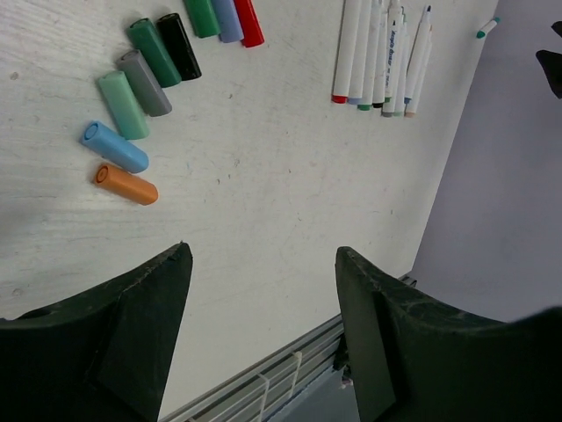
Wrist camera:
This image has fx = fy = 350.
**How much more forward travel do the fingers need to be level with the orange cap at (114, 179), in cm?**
3.5 cm

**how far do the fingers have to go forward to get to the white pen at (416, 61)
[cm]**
34.0 cm

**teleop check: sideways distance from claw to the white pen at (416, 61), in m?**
0.181 m right

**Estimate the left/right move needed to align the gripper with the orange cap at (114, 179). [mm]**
72 mm left

